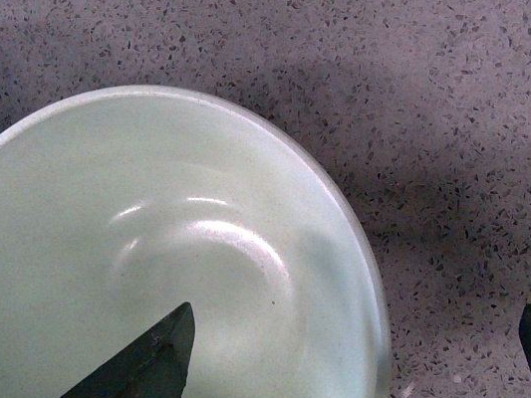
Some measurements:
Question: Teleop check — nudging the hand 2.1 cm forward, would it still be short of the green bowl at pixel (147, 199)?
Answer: yes

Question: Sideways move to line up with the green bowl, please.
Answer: left by 6.8 cm

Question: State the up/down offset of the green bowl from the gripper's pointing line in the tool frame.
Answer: up by 0.7 cm

